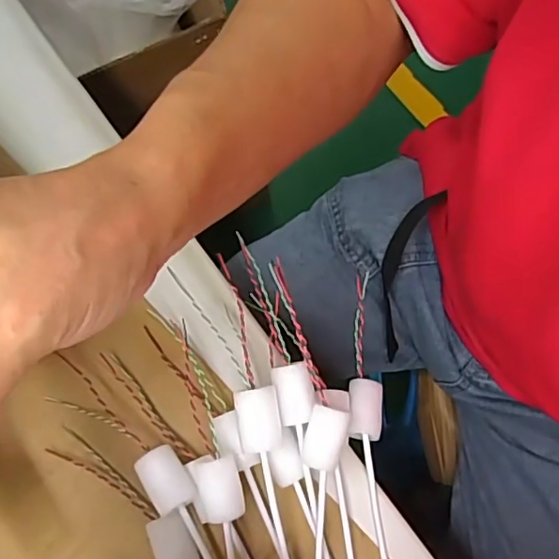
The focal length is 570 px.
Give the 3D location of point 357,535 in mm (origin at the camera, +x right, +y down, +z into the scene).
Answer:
(45, 147, 317)

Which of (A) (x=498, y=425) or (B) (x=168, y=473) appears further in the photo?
(A) (x=498, y=425)

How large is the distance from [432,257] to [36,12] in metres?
0.55

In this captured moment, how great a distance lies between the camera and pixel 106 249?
0.19m

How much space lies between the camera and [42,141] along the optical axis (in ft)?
1.38

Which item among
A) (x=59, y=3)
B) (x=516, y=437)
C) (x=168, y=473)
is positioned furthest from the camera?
(x=59, y=3)

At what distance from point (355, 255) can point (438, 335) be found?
10.3 cm

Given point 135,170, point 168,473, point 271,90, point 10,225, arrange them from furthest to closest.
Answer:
point 168,473 → point 271,90 → point 135,170 → point 10,225

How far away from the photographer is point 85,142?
421mm

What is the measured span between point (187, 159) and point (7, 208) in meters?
0.07

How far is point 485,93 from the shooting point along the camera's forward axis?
29.0cm

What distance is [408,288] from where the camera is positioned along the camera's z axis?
0.49m

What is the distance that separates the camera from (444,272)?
0.46 meters

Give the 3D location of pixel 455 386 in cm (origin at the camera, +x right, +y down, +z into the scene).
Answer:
(15.6, 9.5, 49.4)

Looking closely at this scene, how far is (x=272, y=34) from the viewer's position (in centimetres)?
27.2

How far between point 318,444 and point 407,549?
8.5 centimetres

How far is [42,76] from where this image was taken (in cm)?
42.4

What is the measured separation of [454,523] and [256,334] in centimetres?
29.5

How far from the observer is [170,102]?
0.23 m

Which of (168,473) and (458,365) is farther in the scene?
(458,365)

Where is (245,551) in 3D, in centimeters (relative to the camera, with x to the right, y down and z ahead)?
(-1.9, 15.1, 31.1)

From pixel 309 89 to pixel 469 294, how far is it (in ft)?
0.68

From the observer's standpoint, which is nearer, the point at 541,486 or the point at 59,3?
the point at 541,486
